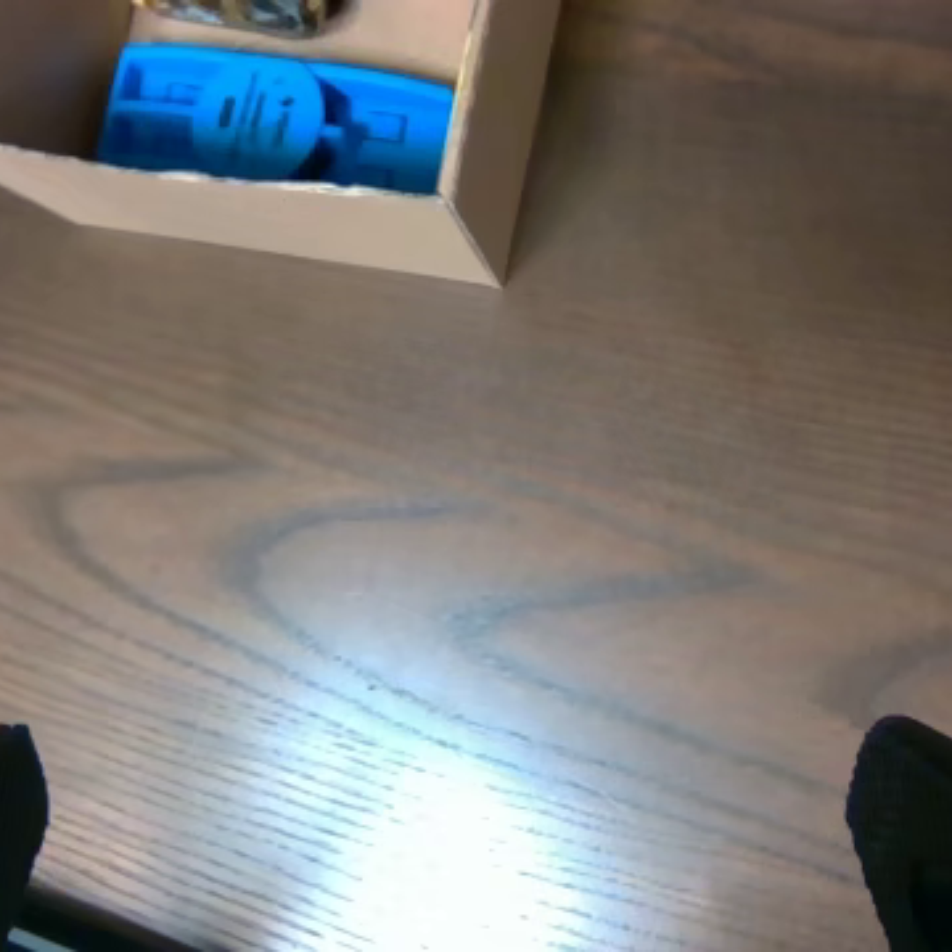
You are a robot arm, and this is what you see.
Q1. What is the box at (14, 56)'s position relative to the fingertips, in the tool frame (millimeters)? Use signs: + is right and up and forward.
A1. -160, 81, 280

